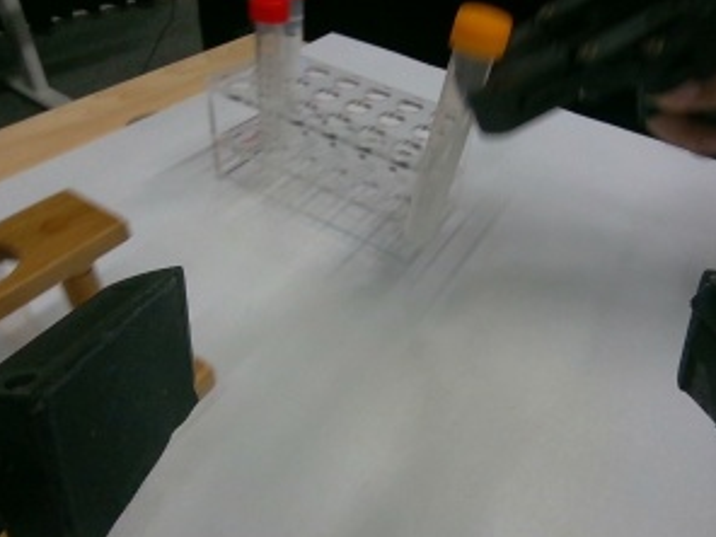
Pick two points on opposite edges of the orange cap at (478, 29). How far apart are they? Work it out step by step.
Actual size ≈ 2.1 cm
Endpoints: (456, 24), (510, 38)
Apparent size = √((510 − 456)² + (38 − 24)²) = 56 px
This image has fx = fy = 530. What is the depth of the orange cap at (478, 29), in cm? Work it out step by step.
Distance = focal length × actual size / apparent size = 530 × 2.1 / 56 = 19.9 cm
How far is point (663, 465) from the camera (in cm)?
24.8
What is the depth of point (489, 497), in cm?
22.8
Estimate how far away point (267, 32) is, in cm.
29.1
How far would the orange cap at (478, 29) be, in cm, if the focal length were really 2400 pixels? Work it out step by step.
Distance = focal length × actual size / apparent size = 2400 × 2.1 / 56 = 90.0 cm
